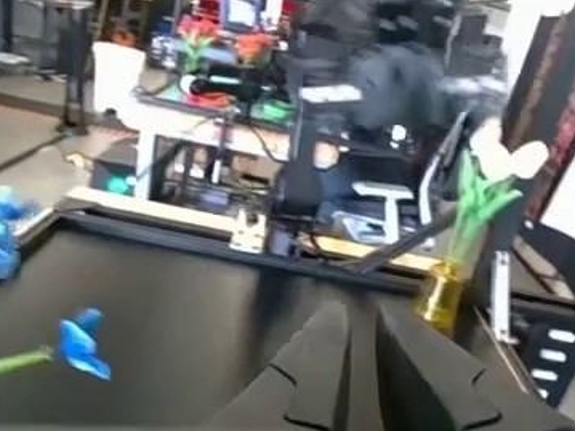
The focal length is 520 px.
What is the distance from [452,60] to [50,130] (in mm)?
4384

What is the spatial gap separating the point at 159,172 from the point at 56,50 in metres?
3.76

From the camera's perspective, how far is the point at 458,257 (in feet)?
2.50

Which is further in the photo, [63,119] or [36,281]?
[63,119]

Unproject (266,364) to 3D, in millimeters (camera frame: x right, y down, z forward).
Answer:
(-25, 183, 631)

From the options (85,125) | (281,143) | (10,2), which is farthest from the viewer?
(10,2)

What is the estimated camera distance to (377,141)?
2.10 meters

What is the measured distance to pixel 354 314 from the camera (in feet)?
2.59

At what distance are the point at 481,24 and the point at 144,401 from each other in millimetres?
485

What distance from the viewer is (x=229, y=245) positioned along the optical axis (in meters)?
0.89

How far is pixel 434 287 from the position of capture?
0.79m

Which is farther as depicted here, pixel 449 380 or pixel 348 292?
pixel 348 292

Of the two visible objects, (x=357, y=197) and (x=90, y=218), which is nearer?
(x=90, y=218)

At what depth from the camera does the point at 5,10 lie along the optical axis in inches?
199.07

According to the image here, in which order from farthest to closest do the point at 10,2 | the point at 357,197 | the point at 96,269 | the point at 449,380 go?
the point at 10,2 > the point at 357,197 > the point at 96,269 > the point at 449,380

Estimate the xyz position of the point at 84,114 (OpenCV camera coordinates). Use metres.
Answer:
(-1.729, -0.856, 4.575)

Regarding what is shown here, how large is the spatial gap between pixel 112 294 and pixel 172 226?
0.773 ft

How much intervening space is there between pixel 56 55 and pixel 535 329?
5.33m

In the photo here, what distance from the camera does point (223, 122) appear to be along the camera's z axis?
1851mm

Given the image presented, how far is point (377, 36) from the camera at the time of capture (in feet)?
1.51

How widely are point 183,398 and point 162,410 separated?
2.9cm

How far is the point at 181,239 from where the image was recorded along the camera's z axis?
2.910 feet

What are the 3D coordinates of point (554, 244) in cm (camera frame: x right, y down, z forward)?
(174.2, 18.8, 326.3)
